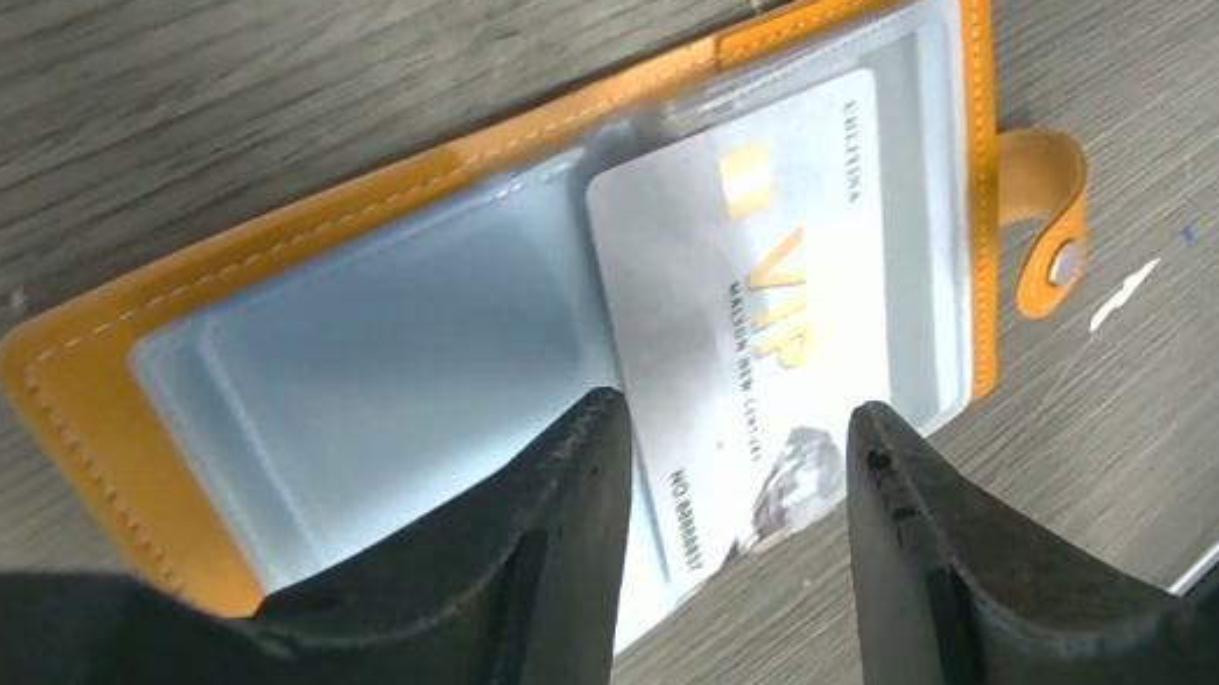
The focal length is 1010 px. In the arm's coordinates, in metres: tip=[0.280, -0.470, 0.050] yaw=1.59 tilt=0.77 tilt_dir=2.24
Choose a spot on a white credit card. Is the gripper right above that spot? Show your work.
White credit card: at (733, 215)
Spot straight below the gripper: (670, 367)
Error right in the picture ≈ 0.011 m
Error up in the picture ≈ 0.024 m
Picture right, in the arm's axes = (cos(yaw), sin(yaw)) = (cos(1.59), sin(1.59)) = (-0.019, 1.000)
Picture up, in the arm's axes = (-sin(yaw), cos(yaw)) = (-1.000, -0.019)
Move = error right × picture right + error up × picture up = 0.011 × (-0.019, 1.000) + 0.024 × (-1.000, -0.019) = (-0.024, 0.011) m
Target = tip + move = (0.280, -0.470) + (-0.024, 0.011) = (0.256, -0.459) m
Length of the move = √((-0.024)² + 0.011²) = 0.026 m
Lined up (within 0.02 m)? 0.026 ≥ 0.02, so no
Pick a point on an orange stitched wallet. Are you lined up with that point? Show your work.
Orange stitched wallet: at (164, 329)
Spot straight below the gripper: (670, 367)
Error right in the picture ≈ -0.067 m
Error up in the picture ≈ 0.025 m
Picture right, in the arm's axes = (cos(yaw), sin(yaw)) = (cos(1.59), sin(1.59)) = (-0.019, 1.000)
Picture up, in the arm's axes = (-sin(yaw), cos(yaw)) = (-1.000, -0.019)
Move = error right × picture right + error up × picture up = -0.067 × (-0.019, 1.000) + 0.025 × (-1.000, -0.019) = (-0.024, -0.067) m
Target = tip + move = (0.280, -0.470) + (-0.024, -0.067) = (0.256, -0.537) m
Length of the move = √((-0.024)² + (-0.067)²) = 0.071 m
Lined up (within 0.02 m)? 0.071 ≥ 0.02, so no
